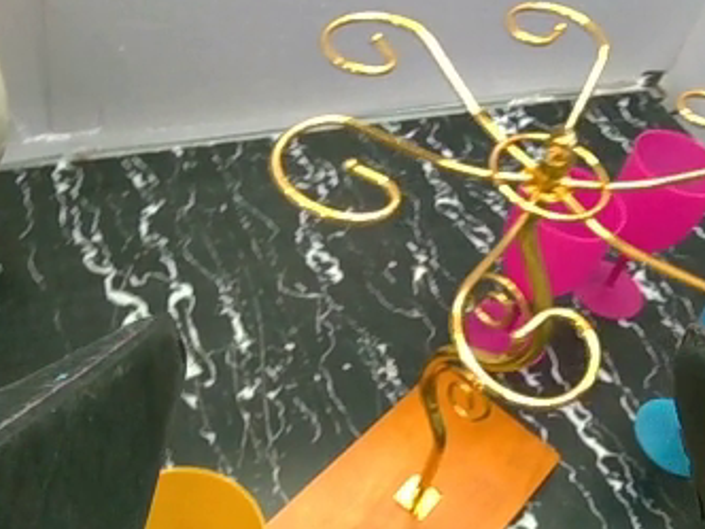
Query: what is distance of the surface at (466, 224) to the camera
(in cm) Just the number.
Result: 81.7
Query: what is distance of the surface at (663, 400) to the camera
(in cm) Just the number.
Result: 70.2
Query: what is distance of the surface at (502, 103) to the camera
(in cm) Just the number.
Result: 97.6
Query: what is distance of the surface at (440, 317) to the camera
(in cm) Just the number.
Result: 72.9
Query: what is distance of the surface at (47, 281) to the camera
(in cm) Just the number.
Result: 68.5
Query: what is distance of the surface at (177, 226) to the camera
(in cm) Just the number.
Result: 74.9
